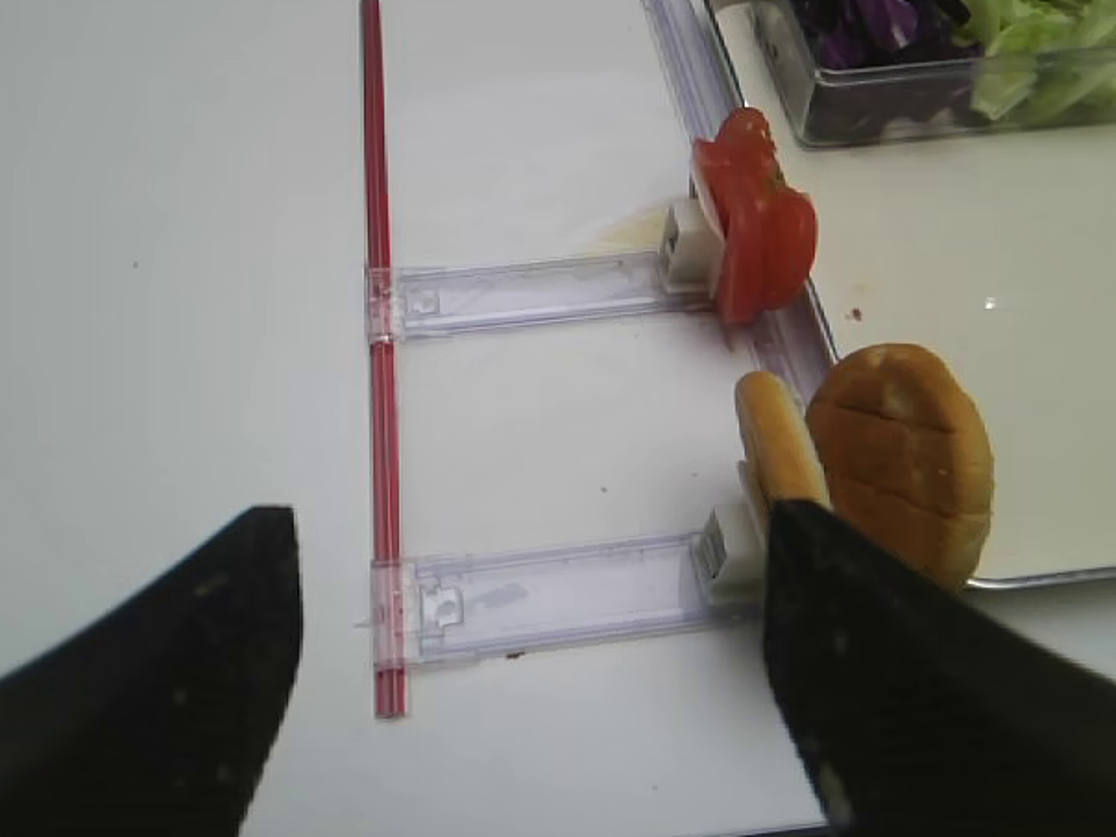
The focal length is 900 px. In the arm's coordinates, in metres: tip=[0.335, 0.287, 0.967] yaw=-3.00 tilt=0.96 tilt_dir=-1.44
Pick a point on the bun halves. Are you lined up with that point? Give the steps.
Bun halves: pixel (897, 457)
Going straight down, the gripper lands at: (521, 804)
Error right in the image ≈ 0.117 m
Error up in the image ≈ 0.086 m
Image right, in the arm's axes = (cos(yaw), sin(yaw)) = (cos(-3.00), sin(-3.00)) = (-0.990, -0.141)
Image up, in the arm's axes = (-sin(yaw), cos(yaw)) = (0.141, -0.990)
Move = error right × image right + error up × image up = 0.117 × (-0.990, -0.141) + 0.086 × (0.141, -0.990) = (-0.104, -0.102) m
Target = tip + move = (0.335, 0.287) + (-0.104, -0.102) = (0.231, 0.185) m
Length of the move = √((-0.104)² + (-0.102)²) = 0.146 m
Lined up (within 0.02 m)? 0.146 ≥ 0.02, so no
